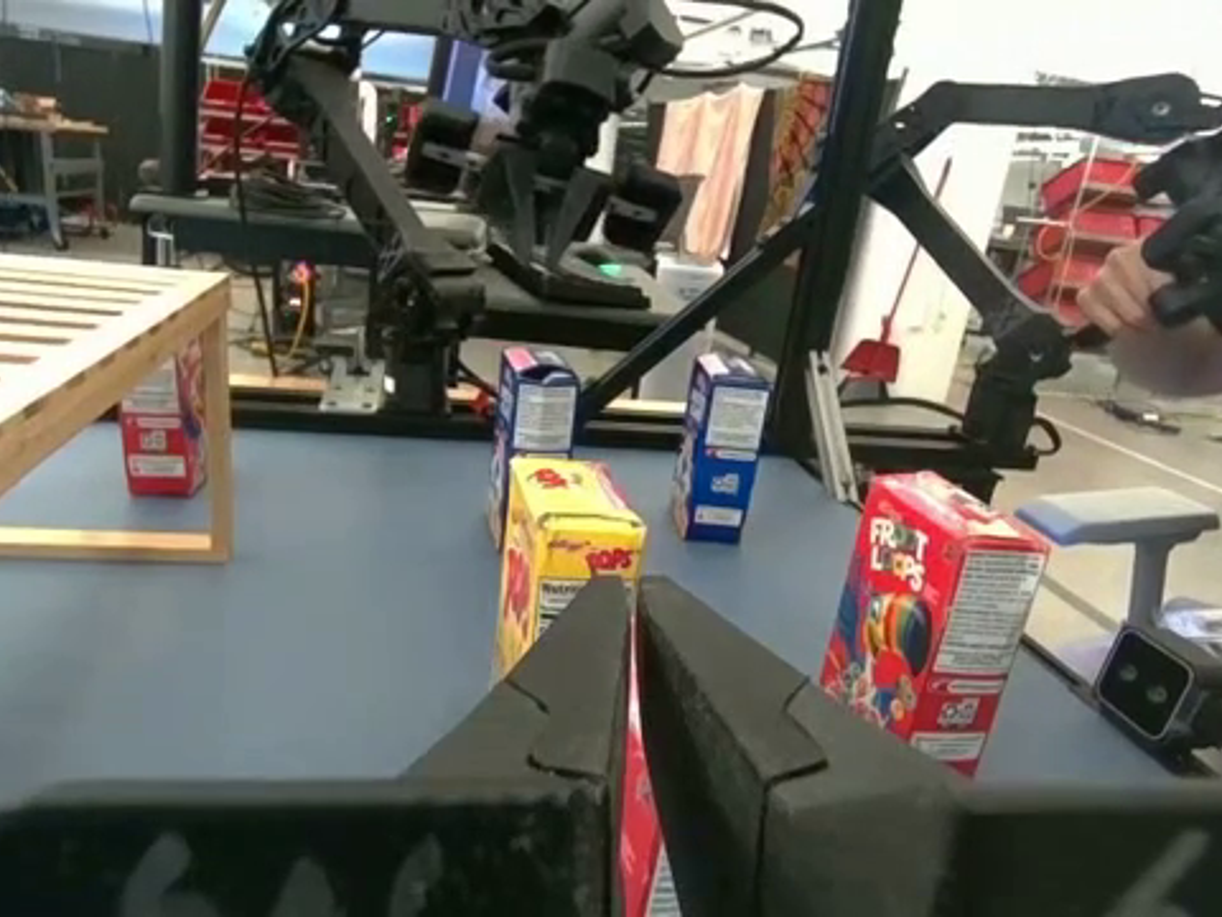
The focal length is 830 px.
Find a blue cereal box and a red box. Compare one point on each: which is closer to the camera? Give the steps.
Blue cereal box: at (716, 467), depth ≈ 59.1 cm
Red box: at (948, 561), depth ≈ 34.2 cm
Depths: 34.2 < 59.1
Answer: red box
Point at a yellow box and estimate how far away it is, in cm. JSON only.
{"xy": [576, 533], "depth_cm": 30.4}
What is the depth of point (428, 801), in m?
0.035
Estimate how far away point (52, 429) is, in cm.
23.0
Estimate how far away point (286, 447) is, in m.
0.708
